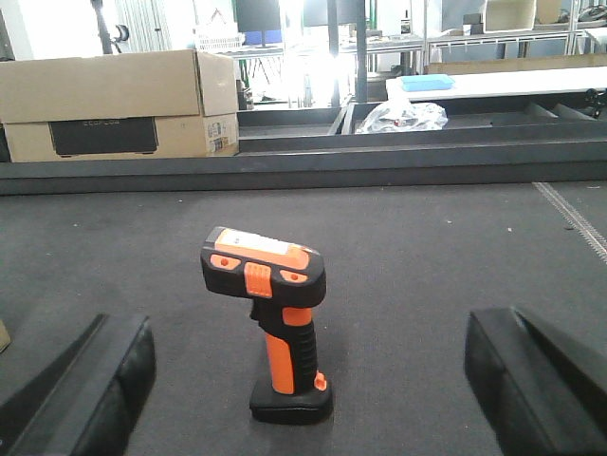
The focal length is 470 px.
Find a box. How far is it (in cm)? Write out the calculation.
Pixel: (148, 104)
Endpoints: (116, 55), (120, 158)
Apparent size = √((120 - 116)² + (158 - 55)²) = 103 px
True size ≈ 22.4 cm
Depth = focal length × true size / apparent size = 470 × 22.4 / 103 = 102.2 cm
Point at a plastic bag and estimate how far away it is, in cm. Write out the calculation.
Pixel: (395, 116)
Endpoints: (367, 116), (445, 112)
Apparent size = √((445 - 367)² + (116 - 112)²) = 78 px
True size ≈ 27.3 cm
Depth = focal length × true size / apparent size = 470 × 27.3 / 78 = 164.5 cm
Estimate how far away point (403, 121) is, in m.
1.65
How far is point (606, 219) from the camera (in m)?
0.76
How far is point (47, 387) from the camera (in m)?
0.09
